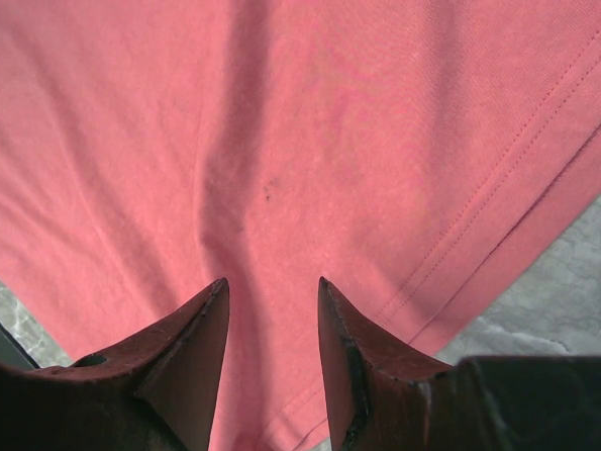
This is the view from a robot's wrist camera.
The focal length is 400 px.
(1) Lateral offset direction of the pink cloth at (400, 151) relative to the TCP: left or right?
Solution: right
(2) Along the direction of approach, how far does the pink cloth lie ahead of the tips (cm)? Roughly is fine.
Solution: 6 cm
